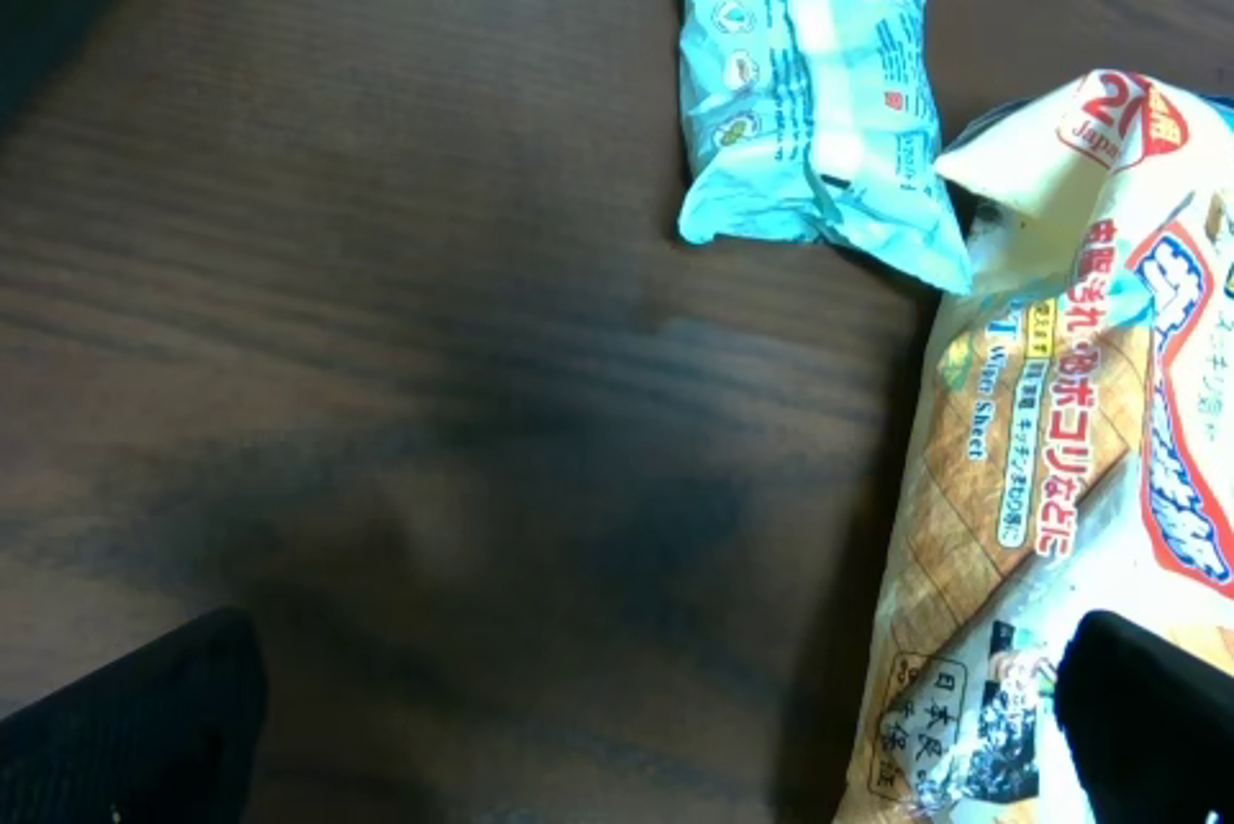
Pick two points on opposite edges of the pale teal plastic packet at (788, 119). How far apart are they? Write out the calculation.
Actual size ≈ 6.8 cm
Edge pixels: (682, 125), (934, 111)
Size in pixels = sqrt((934 - 682)^2 + (125 - 111)^2) = 252 px
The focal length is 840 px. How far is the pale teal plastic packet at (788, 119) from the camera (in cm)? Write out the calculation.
Distance from the camera = focal length * actual size / size in pixels = 840 * 6.8 / 252 = 22.7 cm
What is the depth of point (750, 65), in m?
0.231
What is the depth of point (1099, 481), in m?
0.165
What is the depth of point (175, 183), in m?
0.202
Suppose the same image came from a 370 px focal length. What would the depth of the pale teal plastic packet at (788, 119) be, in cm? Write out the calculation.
Distance from the camera = focal length * actual size / size in pixels = 370 * 6.8 / 252 = 10.0 cm
